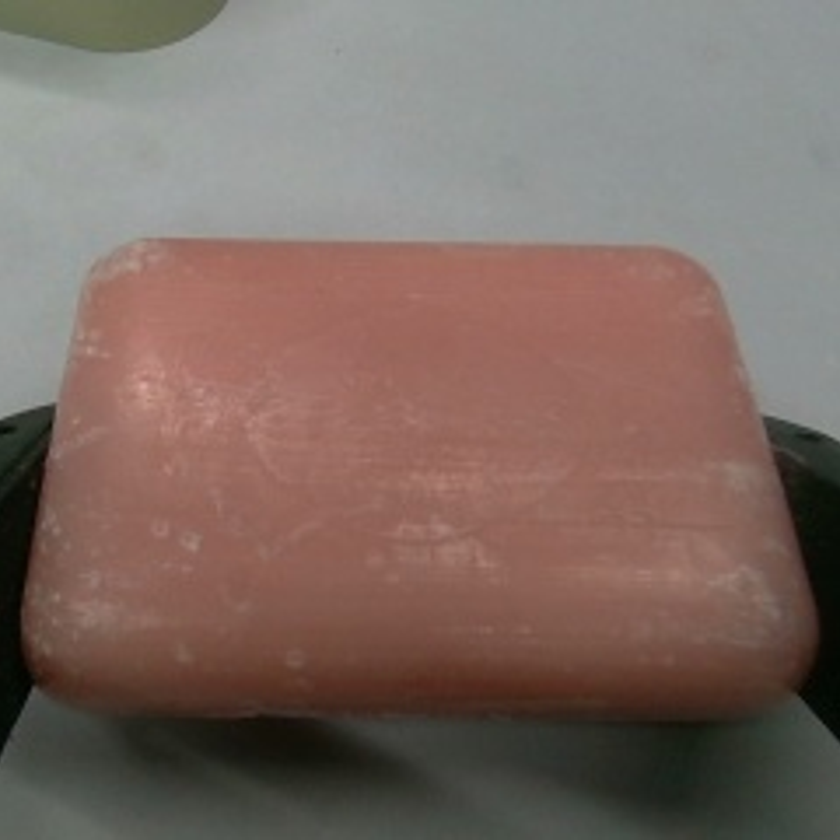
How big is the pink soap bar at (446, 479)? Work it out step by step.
Real size ≈ 6.9 cm
Edges: (48, 475), (780, 484)
Apparent size = √((780 - 48)² + (484 - 475)²) = 732 px
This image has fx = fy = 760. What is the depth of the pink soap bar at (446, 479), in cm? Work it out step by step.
Distance from the camera = focal length × real size / apparent size = 760 × 6.9 / 732 = 7.2 cm
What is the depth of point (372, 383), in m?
0.074
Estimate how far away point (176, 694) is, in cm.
6.4
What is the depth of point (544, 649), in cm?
6.3
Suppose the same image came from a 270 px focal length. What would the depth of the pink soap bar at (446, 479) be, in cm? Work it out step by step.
Distance from the camera = focal length × real size / apparent size = 270 × 6.9 / 732 = 2.5 cm
